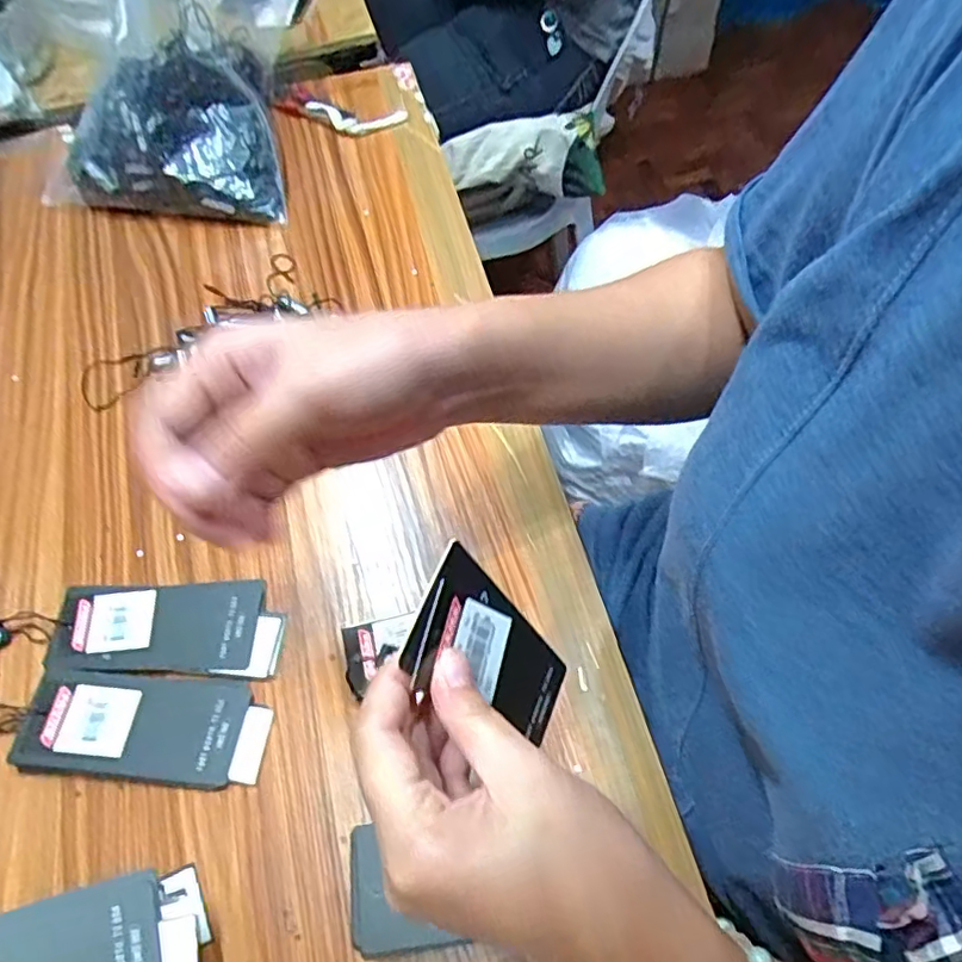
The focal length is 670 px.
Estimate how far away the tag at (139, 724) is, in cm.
34.4
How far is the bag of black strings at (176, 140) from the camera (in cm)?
49.6
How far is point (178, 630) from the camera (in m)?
0.36
